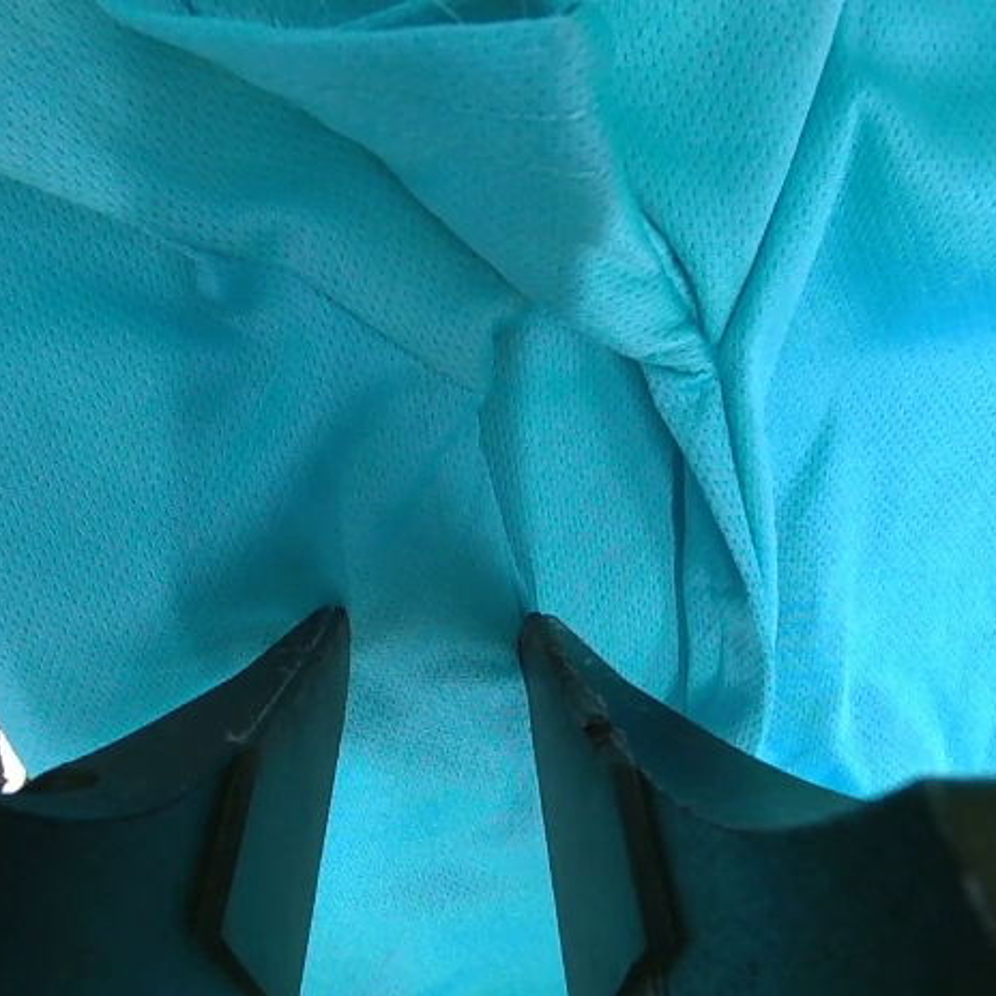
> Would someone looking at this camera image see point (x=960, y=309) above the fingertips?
Yes.
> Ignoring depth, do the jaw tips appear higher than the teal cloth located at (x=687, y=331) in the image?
No.
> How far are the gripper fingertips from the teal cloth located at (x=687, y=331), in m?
I'd put it at 0.066m.
